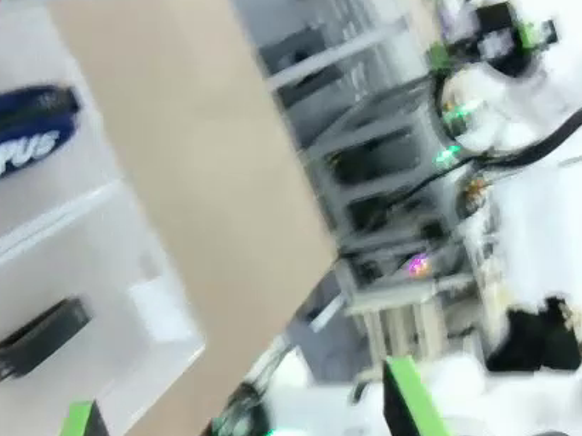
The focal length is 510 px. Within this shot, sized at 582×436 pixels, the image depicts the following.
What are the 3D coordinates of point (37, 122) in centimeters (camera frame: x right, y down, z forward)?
(-23.1, -9.1, 42.9)

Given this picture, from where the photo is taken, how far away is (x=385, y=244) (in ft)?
8.983

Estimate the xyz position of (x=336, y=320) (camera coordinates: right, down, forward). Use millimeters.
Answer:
(254, 558, 2778)

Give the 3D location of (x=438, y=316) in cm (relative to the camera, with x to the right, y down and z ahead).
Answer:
(82.2, 53.2, 273.7)

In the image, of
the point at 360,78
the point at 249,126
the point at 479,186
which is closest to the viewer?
the point at 249,126

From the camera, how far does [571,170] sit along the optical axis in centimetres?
323.8

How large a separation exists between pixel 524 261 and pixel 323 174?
1.119 meters

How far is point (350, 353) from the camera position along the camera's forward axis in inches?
111.69

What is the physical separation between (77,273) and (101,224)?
0.064 metres

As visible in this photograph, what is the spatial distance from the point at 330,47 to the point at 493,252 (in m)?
1.261

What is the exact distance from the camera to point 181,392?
62.6 centimetres

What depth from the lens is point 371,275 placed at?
9.755ft

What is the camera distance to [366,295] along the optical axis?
2888mm

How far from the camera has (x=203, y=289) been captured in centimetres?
70.1

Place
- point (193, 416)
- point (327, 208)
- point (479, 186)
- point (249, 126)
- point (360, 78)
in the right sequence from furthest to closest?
point (360, 78), point (327, 208), point (479, 186), point (249, 126), point (193, 416)

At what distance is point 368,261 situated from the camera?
2945 millimetres

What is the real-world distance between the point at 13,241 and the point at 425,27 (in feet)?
6.976

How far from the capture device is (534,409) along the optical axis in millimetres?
686

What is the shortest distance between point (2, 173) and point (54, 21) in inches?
9.40

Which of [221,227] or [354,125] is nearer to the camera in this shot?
[221,227]

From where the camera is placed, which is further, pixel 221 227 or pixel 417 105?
pixel 417 105

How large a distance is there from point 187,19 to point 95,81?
0.813ft

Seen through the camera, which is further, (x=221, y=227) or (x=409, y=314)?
(x=409, y=314)
